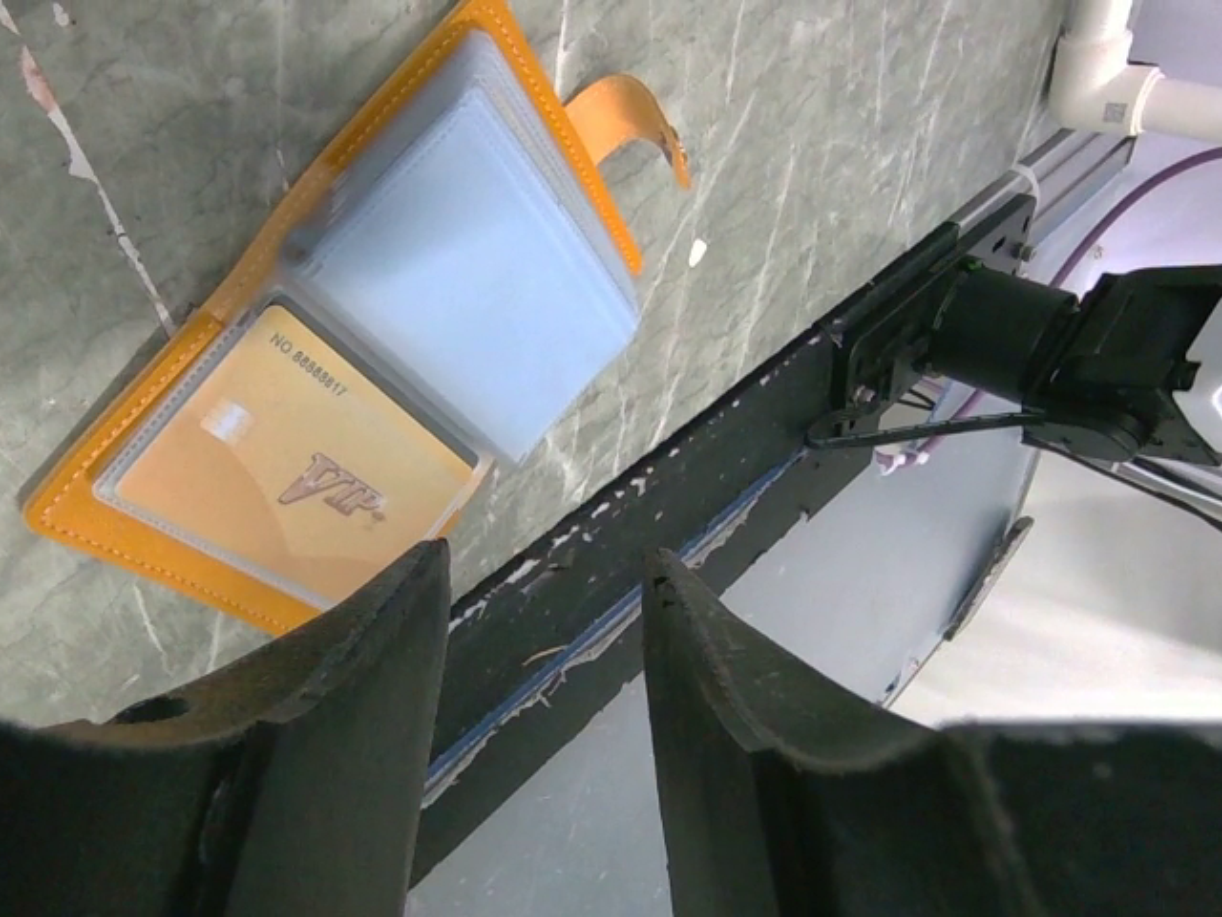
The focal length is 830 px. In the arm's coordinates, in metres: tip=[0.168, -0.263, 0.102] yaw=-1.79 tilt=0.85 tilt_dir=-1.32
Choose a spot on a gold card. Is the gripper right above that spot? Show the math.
Gold card: at (291, 472)
Where the gripper would land: (314, 410)
Offset right in the image ≈ -0.008 m
Offset up in the image ≈ -0.015 m
Image right, in the arm's axes = (cos(yaw), sin(yaw)) = (cos(-1.79), sin(-1.79)) = (-0.217, -0.976)
Image up, in the arm's axes = (-sin(yaw), cos(yaw)) = (0.976, -0.217)
Move = offset right × image right + offset up × image up = -0.008 × (-0.217, -0.976) + (-0.015) × (0.976, -0.217) = (-0.013, 0.011) m
Goal = tip + move = (0.168, -0.263) + (-0.013, 0.011) = (0.155, -0.252) m
Length of the move = √((-0.013)² + 0.011²) = 0.017 m
Lined up (within 0.02 m)? 0.017 < 0.02, so yes
